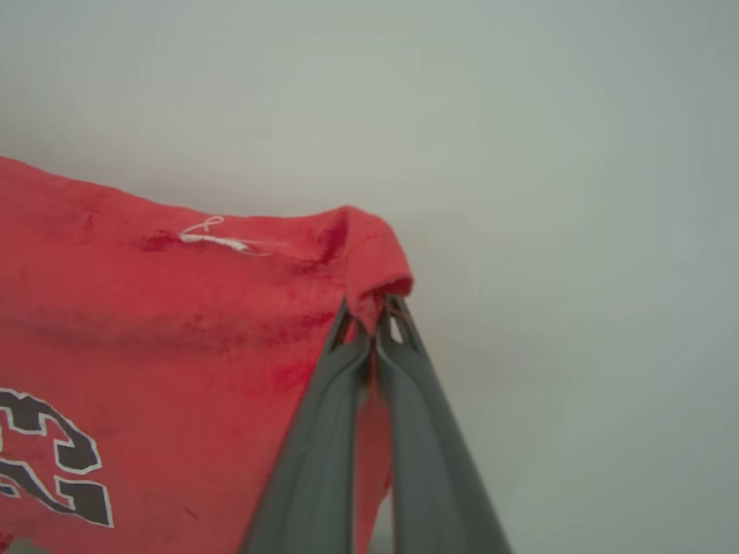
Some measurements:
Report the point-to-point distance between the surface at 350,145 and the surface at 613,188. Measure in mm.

134 mm.

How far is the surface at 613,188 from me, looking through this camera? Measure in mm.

183 mm.

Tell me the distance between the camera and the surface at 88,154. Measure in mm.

241 mm.

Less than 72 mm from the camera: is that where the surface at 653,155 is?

No.

